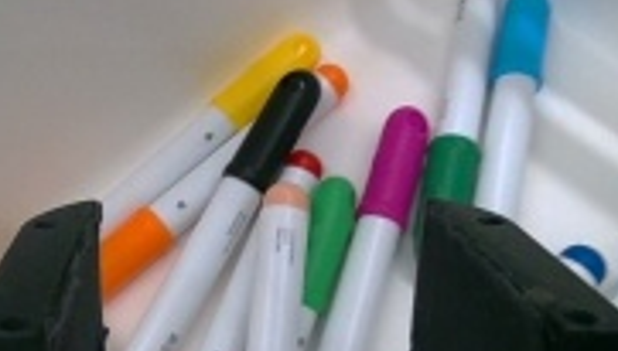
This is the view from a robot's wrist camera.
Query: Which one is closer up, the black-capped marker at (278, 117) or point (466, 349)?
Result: point (466, 349)
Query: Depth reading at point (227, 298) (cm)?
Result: 23.5
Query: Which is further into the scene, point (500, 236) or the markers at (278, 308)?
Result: markers at (278, 308)
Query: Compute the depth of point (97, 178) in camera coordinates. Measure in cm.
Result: 25.9
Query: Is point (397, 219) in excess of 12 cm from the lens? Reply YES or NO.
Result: YES
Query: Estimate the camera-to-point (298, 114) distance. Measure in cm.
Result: 25.6
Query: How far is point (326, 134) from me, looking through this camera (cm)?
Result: 28.0
